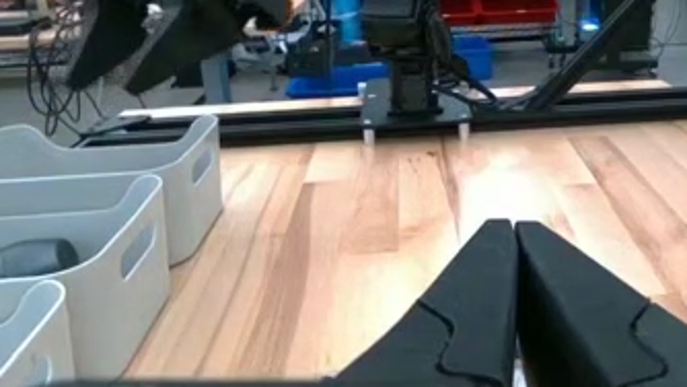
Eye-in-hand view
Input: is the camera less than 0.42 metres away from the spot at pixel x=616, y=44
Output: No
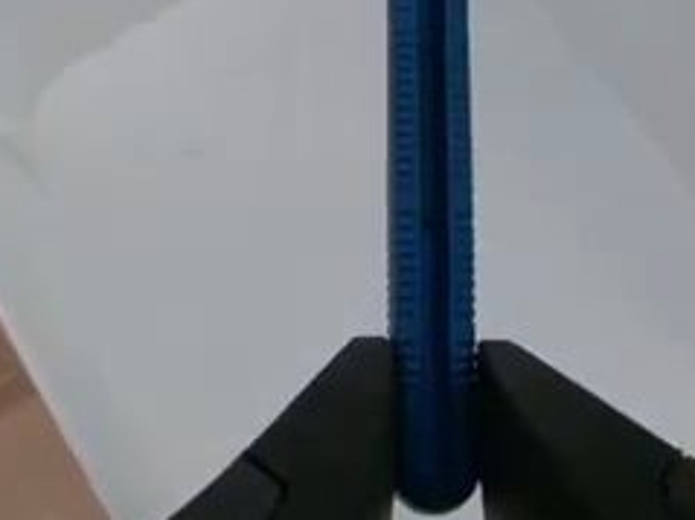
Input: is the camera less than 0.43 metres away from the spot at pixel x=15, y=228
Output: Yes
